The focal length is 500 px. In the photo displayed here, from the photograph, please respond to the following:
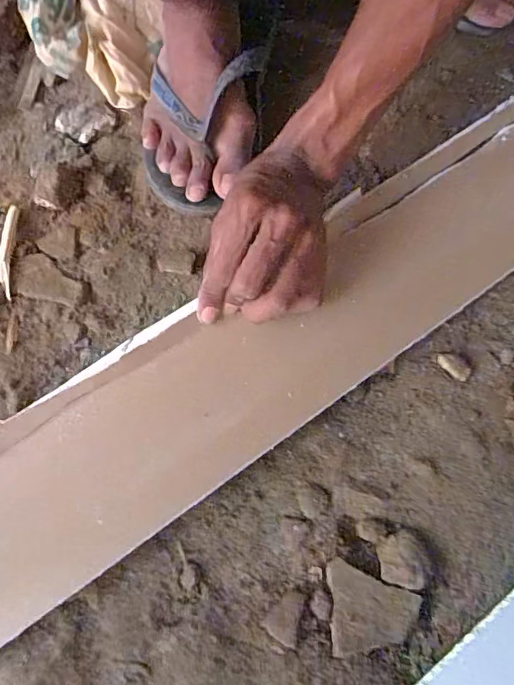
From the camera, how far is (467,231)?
0.402m

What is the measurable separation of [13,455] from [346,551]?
8.55 inches

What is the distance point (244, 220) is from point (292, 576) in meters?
0.220

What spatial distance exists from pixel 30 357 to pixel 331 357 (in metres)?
0.223

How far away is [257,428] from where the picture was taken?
329mm

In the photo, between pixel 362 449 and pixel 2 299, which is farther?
pixel 2 299

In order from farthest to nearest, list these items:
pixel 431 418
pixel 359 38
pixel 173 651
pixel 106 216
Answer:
pixel 106 216 → pixel 431 418 → pixel 359 38 → pixel 173 651

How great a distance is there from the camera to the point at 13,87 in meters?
0.506

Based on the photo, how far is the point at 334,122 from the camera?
0.340 m

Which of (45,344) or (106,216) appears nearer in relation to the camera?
(45,344)

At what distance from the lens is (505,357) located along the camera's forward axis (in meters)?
0.376

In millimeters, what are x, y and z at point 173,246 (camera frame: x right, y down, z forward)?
(-71, -82, 421)

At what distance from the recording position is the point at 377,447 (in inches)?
13.80

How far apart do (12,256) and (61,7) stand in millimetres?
248

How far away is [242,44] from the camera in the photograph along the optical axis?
0.407 metres

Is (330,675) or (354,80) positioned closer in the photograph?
(330,675)

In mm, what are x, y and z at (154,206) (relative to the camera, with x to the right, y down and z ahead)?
(-92, -123, 447)

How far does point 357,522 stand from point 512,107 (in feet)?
1.262

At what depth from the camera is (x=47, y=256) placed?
0.412 meters

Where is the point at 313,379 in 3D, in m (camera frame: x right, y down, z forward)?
(0.038, 0.025, 0.342)

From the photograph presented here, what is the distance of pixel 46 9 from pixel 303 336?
1.270ft

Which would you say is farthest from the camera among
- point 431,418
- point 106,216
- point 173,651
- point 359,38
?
point 106,216

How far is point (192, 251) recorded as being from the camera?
1.360ft
